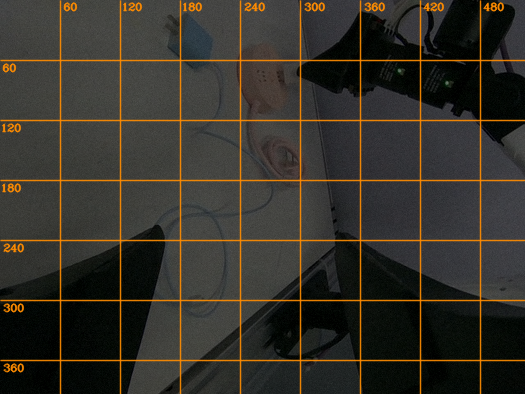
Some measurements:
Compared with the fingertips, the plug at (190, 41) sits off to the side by 3 inches to the left.
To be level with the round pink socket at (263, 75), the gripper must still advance 14 inches.
